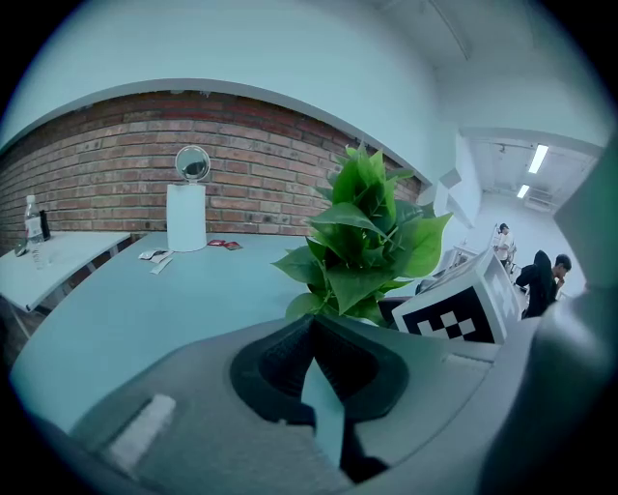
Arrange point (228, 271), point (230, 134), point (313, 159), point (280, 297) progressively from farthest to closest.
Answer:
point (313, 159)
point (230, 134)
point (228, 271)
point (280, 297)

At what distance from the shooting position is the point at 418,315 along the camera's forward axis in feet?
0.26

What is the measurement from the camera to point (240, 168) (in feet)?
1.95

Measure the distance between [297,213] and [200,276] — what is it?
23.34 inches

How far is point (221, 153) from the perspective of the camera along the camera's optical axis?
532 mm

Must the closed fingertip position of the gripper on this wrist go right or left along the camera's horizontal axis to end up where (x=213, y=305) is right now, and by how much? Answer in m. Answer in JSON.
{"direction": "left", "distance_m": 0.187}

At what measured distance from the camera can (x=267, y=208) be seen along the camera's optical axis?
716 mm

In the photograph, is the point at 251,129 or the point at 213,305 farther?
the point at 251,129

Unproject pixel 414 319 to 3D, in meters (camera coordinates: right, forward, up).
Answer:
(0.071, 0.081, -0.051)

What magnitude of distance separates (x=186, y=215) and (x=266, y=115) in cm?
58.8

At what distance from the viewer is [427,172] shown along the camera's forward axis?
1.07 meters

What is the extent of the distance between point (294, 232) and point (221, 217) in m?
0.40

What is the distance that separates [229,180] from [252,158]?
0.495ft

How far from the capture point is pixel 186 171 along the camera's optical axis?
407 millimetres

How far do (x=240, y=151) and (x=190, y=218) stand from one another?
403 millimetres

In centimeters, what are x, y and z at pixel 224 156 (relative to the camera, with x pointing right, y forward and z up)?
(-38.8, 54.3, 40.2)

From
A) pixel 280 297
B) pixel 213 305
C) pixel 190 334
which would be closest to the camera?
pixel 190 334

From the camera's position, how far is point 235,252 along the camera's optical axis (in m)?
0.46

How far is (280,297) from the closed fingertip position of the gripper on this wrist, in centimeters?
20.6

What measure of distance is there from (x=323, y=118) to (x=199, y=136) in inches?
23.63

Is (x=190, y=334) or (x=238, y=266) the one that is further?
(x=238, y=266)

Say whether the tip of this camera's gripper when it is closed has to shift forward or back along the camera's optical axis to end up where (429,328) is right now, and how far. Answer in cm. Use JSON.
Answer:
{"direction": "back", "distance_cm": 3.8}

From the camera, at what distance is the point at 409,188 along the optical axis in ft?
3.94

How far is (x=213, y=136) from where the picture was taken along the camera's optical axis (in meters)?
0.49

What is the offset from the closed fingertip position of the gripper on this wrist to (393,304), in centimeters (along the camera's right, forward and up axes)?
(11.0, 7.3, -3.1)

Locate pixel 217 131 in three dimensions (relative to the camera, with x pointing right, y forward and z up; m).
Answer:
(-0.415, 0.488, 0.512)

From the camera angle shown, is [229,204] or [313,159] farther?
[313,159]
